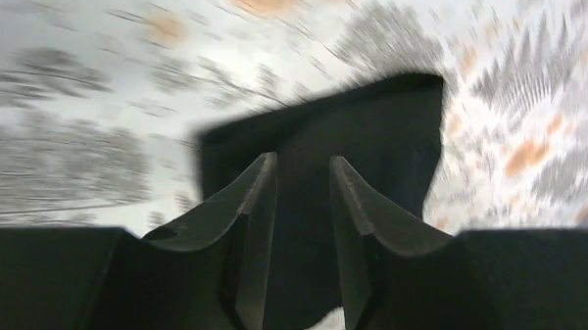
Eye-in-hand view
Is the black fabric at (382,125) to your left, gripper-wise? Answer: no
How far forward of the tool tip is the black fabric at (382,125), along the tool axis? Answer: 0.080 m
